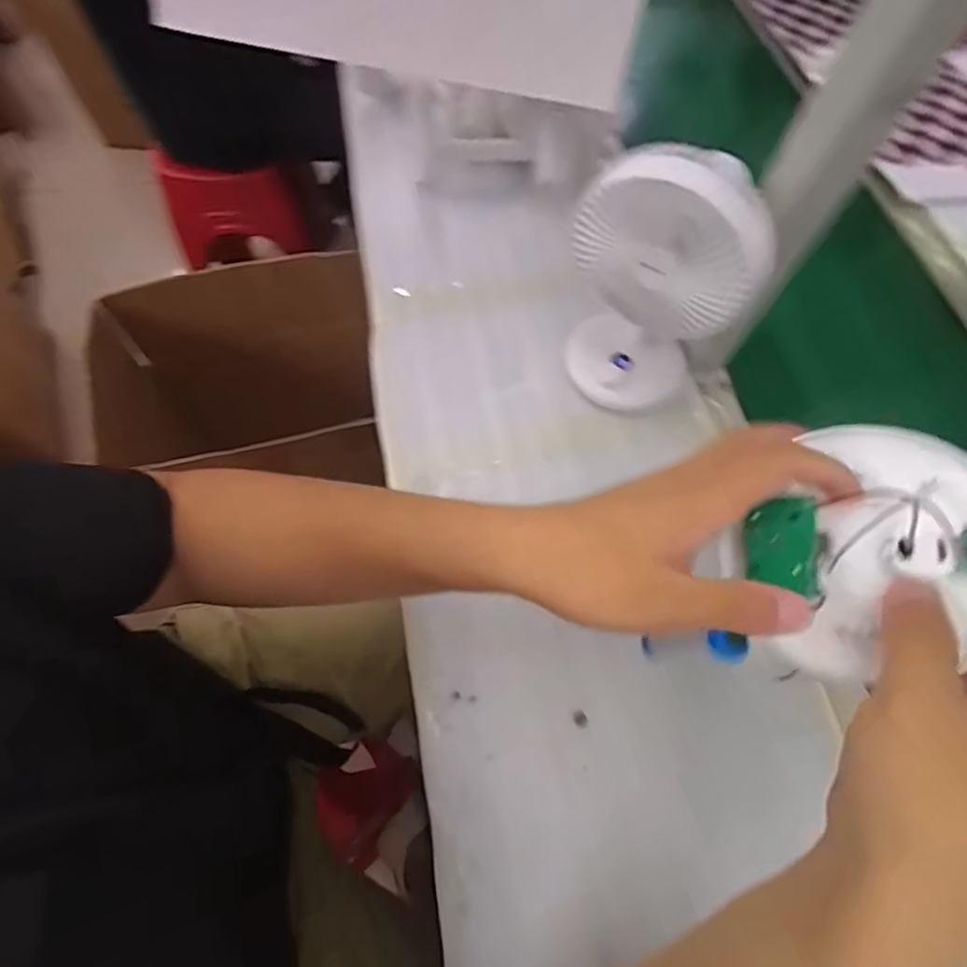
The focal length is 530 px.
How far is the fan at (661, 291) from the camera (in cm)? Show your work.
Opposite edges: (658, 142), (658, 405)
Real size ≈ 20.6 cm
Size in pixels = 405 − 142 = 263 px
Depth = focal length × real size ÷ size in pixels = 530 × 20.6 ÷ 263 = 41.5 cm
